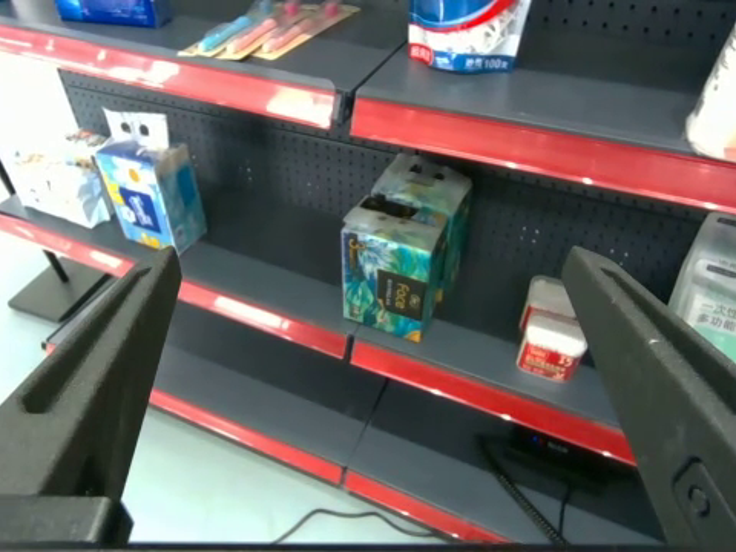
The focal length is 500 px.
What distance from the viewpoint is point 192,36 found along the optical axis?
63.6cm

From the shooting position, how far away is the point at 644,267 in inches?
32.50

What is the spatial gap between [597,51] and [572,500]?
81.2cm

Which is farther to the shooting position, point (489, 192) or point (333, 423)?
point (333, 423)

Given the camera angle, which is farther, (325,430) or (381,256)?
(325,430)

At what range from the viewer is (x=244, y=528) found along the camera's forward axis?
102.8cm

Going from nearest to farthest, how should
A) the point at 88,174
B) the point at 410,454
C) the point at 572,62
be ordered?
the point at 572,62
the point at 88,174
the point at 410,454

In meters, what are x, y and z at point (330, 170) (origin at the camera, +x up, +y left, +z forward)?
(0.199, 0.075, 0.951)

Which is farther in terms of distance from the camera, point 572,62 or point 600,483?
point 600,483

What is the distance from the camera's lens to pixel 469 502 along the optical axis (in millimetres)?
977

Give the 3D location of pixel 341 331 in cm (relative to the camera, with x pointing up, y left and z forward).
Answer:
(-9.2, 4.6, 79.9)

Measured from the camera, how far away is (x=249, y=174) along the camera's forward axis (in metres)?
1.036

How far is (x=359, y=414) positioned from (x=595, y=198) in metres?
0.646

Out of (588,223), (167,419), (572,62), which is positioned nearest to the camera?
(572,62)

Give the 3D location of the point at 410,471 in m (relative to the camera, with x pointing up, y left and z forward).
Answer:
(-0.402, -0.084, 1.015)

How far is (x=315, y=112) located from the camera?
54.3 cm

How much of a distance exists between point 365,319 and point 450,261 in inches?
6.42

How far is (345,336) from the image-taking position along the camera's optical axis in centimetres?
79.6

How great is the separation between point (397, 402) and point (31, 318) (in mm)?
1158

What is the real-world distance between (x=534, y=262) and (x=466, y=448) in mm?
426

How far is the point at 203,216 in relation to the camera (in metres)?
0.948

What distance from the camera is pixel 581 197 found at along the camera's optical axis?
2.625 ft

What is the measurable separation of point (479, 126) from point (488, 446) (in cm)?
77.0
